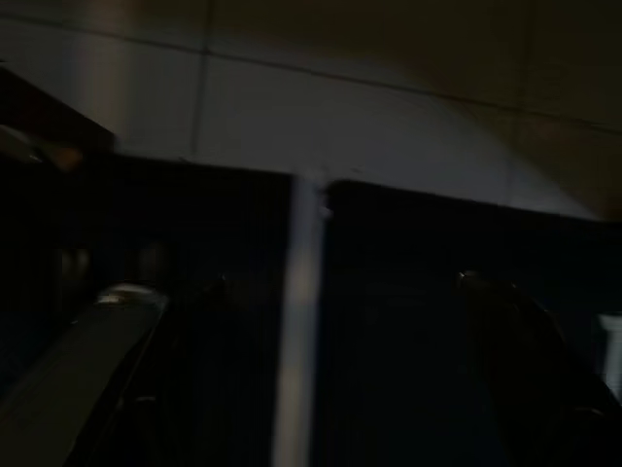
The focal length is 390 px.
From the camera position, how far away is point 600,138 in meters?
0.864

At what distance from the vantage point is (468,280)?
9.7 cm

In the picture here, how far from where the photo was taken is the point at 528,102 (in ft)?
2.765

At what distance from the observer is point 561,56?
870 mm

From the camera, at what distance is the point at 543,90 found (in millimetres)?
852

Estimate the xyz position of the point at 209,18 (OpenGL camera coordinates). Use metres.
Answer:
(-0.173, 0.354, -0.657)

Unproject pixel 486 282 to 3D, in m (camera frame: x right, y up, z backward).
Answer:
(0.042, -0.013, -0.093)

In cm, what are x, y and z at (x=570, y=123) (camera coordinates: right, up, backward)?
(57.0, 23.3, -85.7)

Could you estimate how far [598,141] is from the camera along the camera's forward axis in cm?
86.3

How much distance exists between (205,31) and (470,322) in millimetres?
695

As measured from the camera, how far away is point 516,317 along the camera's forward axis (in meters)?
0.084

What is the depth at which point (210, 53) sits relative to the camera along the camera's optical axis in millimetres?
654

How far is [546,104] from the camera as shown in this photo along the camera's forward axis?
85.0 centimetres
